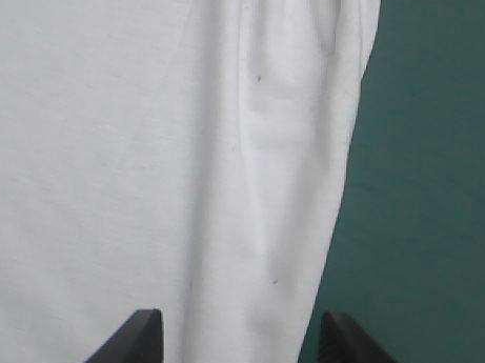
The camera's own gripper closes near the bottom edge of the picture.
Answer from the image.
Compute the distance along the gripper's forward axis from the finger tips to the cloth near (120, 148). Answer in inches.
about 6.5 inches
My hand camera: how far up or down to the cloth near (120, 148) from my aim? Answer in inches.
0.3 inches up
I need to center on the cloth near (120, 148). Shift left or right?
left
